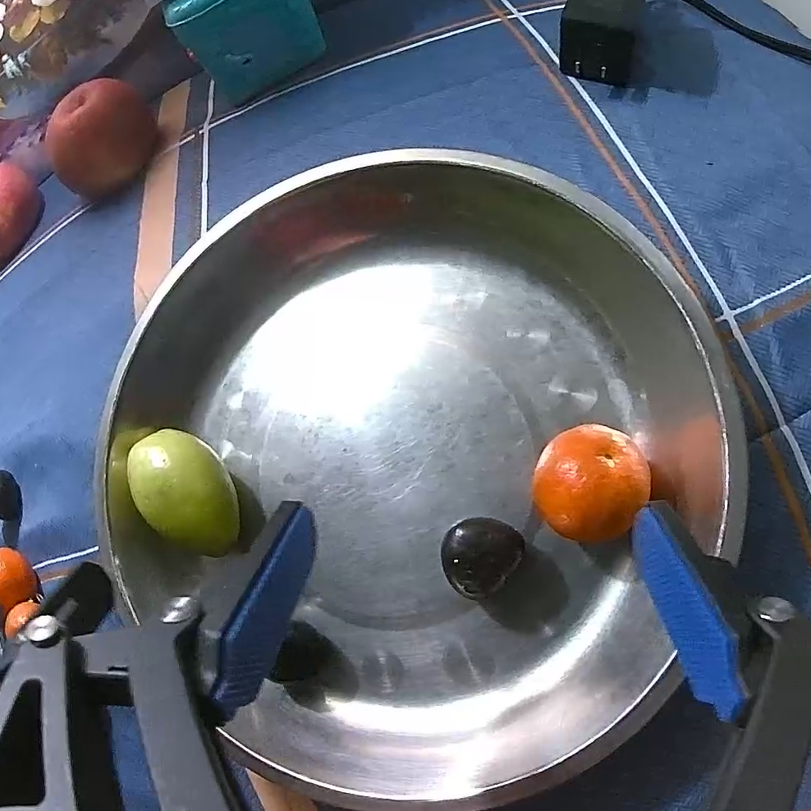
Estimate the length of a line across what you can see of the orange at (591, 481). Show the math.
True size ≈ 3.4 cm
Edges: (558, 532), (623, 433)
Size in the image = √((623 − 558)² + (532 − 433)²) = 118 px
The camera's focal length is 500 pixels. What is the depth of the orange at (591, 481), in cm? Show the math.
Depth = focal length × true size ÷ size in the image = 500 × 3.4 ÷ 118 = 14.4 cm
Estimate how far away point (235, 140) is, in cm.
23.4
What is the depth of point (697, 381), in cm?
14.1
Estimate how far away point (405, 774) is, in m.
0.12
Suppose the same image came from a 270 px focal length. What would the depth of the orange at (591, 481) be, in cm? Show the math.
Depth = focal length × true size ÷ size in the image = 270 × 3.4 ÷ 118 = 7.8 cm
